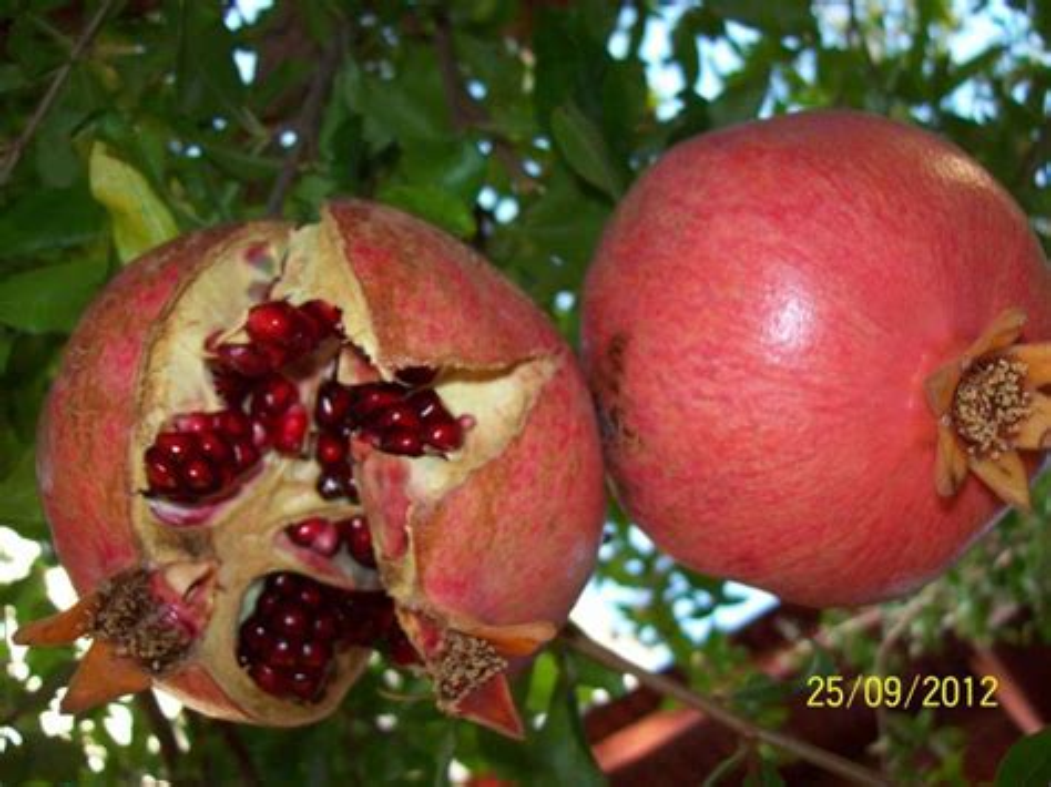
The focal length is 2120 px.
**Question:** Range to the green leaf near 129,205?
**Answer:** around 397 millimeters

**Question:** Along the viewing direction, how far away is the spot at pixel 945,420?
**Answer:** around 364 millimeters

**Question:** depth of the spot at pixel 249,431
**Answer:** around 379 millimeters

**Question:** Given the spot at pixel 229,553 and the spot at pixel 74,158, return the one closer to the camera.
**Answer:** the spot at pixel 229,553

**Question:** Using depth, how far is the green leaf near 129,205 from the spot at pixel 249,431?
**Answer:** around 52 millimeters

